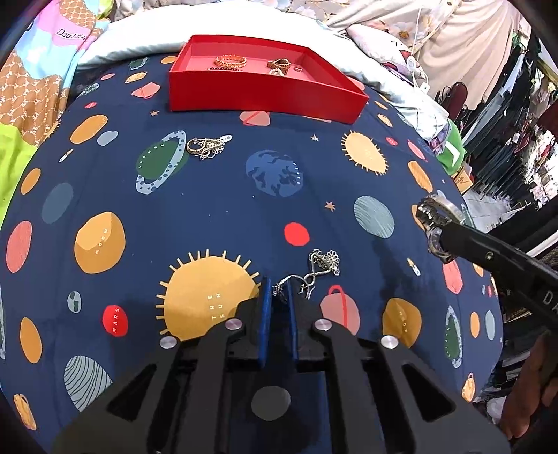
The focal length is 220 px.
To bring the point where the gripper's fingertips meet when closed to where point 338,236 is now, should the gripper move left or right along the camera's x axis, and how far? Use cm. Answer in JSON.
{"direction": "right", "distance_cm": 4.7}

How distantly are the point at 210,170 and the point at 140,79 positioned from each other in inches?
9.73

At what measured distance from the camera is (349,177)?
20.7cm

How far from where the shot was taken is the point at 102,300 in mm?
94

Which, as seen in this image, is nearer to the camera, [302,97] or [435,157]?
[302,97]

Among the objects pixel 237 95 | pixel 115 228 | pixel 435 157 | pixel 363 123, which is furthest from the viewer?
pixel 435 157

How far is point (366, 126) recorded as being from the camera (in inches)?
11.11

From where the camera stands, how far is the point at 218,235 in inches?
5.50

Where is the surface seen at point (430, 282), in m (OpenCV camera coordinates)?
(0.151, 0.056, 0.171)

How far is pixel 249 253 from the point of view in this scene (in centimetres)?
14.0

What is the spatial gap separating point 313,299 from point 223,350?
0.083 m

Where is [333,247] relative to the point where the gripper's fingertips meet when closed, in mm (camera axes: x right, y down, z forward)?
(42, -19, 29)

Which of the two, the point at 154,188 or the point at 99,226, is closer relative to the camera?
the point at 99,226

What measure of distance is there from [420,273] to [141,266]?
23.3 centimetres

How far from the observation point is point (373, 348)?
0.068 meters

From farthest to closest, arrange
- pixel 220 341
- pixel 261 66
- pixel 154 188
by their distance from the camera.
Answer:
pixel 261 66 → pixel 154 188 → pixel 220 341

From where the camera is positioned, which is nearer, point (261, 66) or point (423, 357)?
point (423, 357)

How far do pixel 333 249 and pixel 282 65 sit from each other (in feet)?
1.138

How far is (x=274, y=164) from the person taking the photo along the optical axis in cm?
18.6

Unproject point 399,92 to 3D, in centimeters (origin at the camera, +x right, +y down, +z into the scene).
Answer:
(34.9, -39.0, 45.9)

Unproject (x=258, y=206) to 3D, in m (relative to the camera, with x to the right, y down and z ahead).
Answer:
(-0.015, -0.015, 0.160)

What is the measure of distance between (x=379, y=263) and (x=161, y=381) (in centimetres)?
17.0

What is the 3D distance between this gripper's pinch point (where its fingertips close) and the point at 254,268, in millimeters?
18

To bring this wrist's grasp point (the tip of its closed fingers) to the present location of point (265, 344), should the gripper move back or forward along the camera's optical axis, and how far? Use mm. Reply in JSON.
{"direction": "back", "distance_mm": 58}

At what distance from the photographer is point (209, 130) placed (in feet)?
0.615

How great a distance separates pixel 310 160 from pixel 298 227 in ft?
0.263

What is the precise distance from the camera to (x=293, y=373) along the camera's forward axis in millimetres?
108
